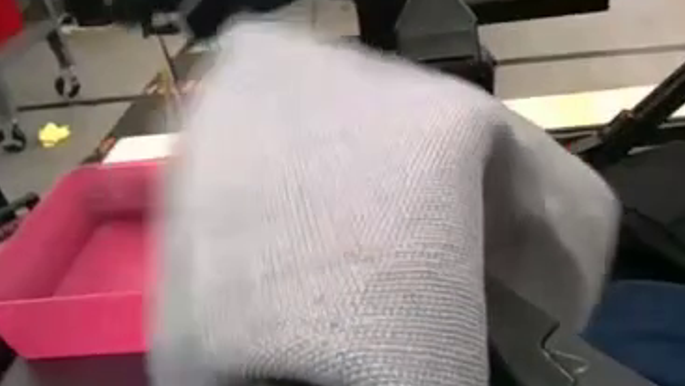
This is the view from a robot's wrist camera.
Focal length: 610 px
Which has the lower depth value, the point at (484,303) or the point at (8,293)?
point at (484,303)
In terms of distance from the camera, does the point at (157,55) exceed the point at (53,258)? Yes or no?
Yes.
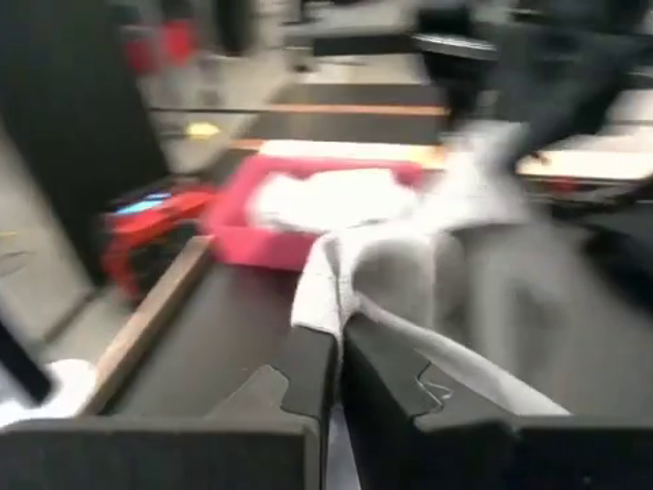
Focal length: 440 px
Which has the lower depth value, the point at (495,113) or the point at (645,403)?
point at (495,113)
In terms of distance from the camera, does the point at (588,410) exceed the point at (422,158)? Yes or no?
No.
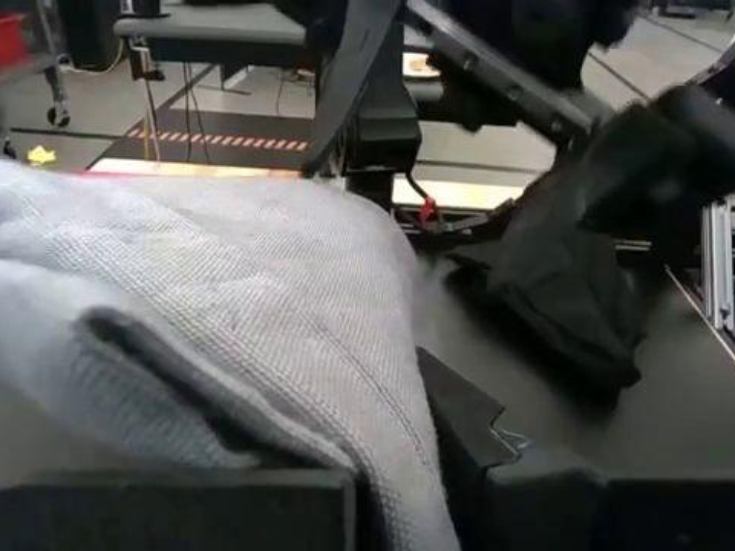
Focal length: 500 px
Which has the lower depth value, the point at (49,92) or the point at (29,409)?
point at (29,409)
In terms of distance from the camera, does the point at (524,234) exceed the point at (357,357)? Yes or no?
Yes.
